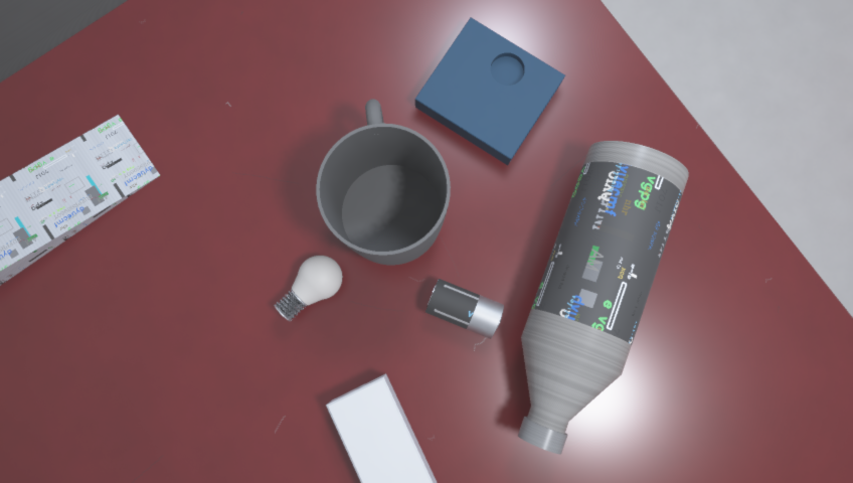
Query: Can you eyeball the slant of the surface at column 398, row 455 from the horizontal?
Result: About 0°
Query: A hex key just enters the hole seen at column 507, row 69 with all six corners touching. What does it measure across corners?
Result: About 2.5 cm
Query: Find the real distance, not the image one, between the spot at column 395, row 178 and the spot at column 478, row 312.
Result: About 11.6 cm
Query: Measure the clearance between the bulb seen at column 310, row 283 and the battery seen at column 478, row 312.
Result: About 6.2 cm
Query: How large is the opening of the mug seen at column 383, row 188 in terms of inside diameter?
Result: About 7.6 cm
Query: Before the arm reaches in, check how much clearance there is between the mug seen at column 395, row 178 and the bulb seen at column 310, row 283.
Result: About 1.5 cm
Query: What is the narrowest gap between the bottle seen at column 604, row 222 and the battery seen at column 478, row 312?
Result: About 1.7 cm
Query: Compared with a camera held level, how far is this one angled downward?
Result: About 83°
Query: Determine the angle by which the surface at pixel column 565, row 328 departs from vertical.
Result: About 64°
